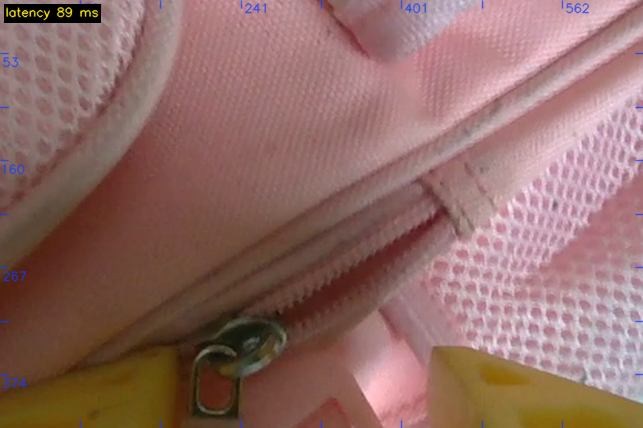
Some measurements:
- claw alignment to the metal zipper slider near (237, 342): Left by 1.0 centimetres, up by 1.1 centimetres.
